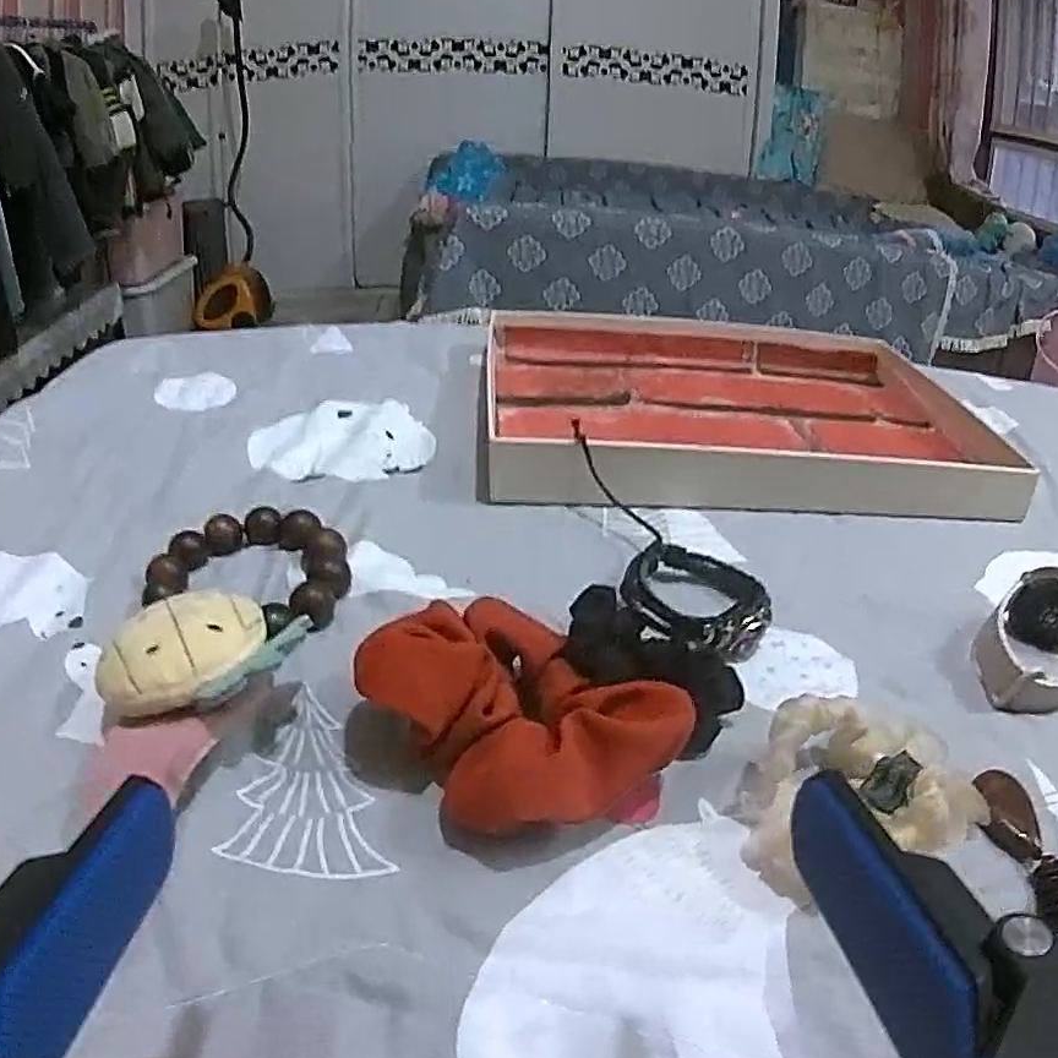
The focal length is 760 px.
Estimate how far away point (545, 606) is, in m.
0.312
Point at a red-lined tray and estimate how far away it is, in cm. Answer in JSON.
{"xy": [691, 412], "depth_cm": 48.6}
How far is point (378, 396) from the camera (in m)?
0.490
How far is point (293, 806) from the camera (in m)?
0.221
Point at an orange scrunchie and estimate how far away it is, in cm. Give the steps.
Location: (521, 743)
Opposite edges: (357, 652), (636, 789)
Apparent size = √((636 − 357)² + (789 − 652)²) = 311 px
Physical size ≈ 9.1 cm
Depth = focal length × physical size ÷ apparent size = 760 × 9.1 ÷ 311 = 22.2 cm
